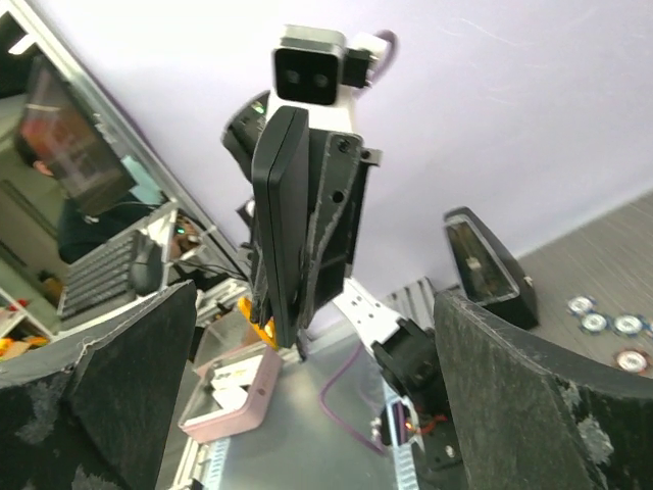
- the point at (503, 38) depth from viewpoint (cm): 69.6
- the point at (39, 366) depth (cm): 7.7
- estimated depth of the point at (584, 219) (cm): 77.1
